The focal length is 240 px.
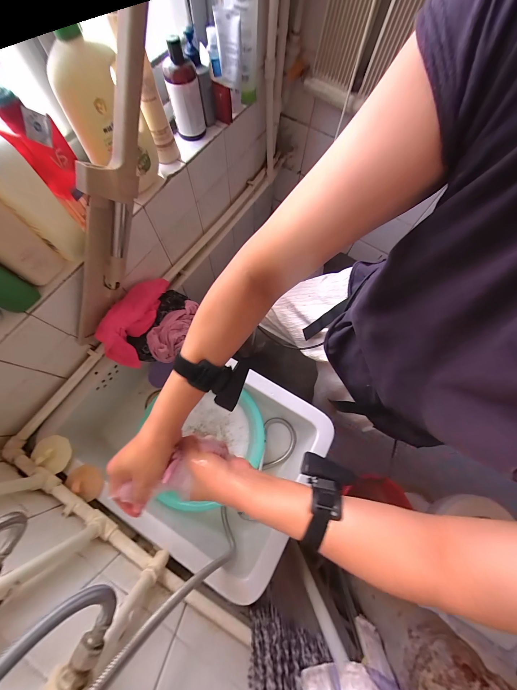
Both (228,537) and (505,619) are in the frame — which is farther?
(228,537)

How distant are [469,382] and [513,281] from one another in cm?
9.2

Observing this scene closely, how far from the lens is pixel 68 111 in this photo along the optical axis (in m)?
0.379

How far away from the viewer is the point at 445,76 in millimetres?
134

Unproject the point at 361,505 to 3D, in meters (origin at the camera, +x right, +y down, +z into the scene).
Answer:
(0.128, 0.199, 0.302)

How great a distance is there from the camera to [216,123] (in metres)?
0.573

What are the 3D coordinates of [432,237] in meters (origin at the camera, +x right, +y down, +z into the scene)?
(0.134, -0.083, 0.188)

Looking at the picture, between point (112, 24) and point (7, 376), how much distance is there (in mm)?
601

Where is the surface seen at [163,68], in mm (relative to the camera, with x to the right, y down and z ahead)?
(-184, -536, 472)

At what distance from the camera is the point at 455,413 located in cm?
23.6

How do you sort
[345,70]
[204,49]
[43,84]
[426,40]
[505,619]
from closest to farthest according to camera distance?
[426,40], [505,619], [43,84], [204,49], [345,70]

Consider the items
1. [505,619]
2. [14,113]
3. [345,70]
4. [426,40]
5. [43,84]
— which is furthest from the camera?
[345,70]

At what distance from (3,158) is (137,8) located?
300 mm

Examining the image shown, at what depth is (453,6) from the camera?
128mm

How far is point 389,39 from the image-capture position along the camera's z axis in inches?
20.37

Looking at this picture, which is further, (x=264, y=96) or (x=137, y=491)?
(x=264, y=96)

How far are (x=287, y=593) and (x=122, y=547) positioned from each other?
0.493 m

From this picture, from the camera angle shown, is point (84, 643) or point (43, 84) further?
point (43, 84)

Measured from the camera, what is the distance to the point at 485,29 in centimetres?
11.9

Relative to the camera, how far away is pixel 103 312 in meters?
0.551

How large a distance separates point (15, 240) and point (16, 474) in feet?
1.432

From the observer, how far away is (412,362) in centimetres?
27.6

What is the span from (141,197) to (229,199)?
0.329 meters
